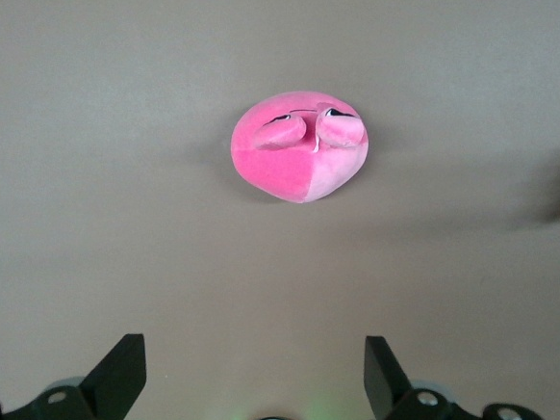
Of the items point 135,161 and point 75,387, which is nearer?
point 75,387

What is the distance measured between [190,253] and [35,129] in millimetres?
323

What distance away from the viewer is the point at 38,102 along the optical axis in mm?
598

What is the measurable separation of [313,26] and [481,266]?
1.568 ft

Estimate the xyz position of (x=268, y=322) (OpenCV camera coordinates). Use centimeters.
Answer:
(-2.0, 20.0, 65.9)

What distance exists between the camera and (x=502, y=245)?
62.3cm

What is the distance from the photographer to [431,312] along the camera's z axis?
2.123 ft

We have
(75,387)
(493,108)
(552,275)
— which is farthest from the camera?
(552,275)

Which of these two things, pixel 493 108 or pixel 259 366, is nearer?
pixel 493 108

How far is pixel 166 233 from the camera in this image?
633mm

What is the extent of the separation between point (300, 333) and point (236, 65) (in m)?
0.46

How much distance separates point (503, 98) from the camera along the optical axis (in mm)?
577

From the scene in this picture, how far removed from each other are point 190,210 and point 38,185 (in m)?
0.26

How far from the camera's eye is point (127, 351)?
0.442 ft

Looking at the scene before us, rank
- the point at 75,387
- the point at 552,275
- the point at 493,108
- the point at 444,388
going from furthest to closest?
the point at 444,388 > the point at 552,275 > the point at 493,108 > the point at 75,387

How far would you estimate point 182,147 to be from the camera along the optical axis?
1.980 ft

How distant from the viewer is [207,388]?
692 millimetres

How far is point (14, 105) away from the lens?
600 millimetres

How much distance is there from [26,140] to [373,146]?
1.861 ft

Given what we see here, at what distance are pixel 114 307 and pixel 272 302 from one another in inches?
11.23

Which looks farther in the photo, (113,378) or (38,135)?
(38,135)

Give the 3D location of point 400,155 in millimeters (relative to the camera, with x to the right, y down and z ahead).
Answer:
(193, -87, 598)

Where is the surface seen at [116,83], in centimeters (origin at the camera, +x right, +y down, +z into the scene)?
(-25.7, -19.9, 58.7)
